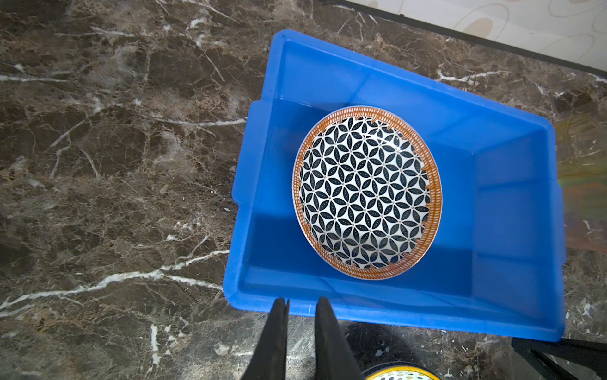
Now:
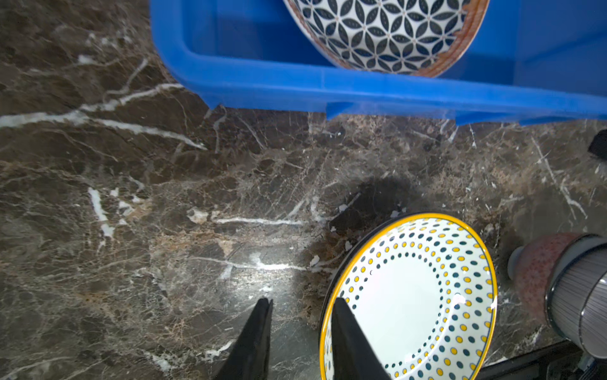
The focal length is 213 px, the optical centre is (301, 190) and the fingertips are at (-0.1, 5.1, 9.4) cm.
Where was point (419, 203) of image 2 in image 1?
[400, 343]
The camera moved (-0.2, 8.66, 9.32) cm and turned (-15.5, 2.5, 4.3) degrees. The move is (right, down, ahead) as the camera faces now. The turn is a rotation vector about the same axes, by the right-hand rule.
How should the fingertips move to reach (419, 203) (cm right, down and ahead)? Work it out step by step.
In image 1: (400, 343)
Lens distortion: small, but non-square pixels can throw off triangulation
Estimated depth ≈ 24.5 cm
Right of the camera = (x − centre x) × depth / focal length = (419 − 301) × 24.5 / 213 = 13.6 cm
Down from the camera = (y − centre y) × depth / focal length = (203 − 190) × 24.5 / 213 = 1.5 cm
Offset = (right, down, depth) − fingertips = (13.6, 1.5, 24.5) − (-0.1, 5.1, 9.4) = (13.7, -3.6, 15.1) cm
Would the fingertips close on that exact spot? no
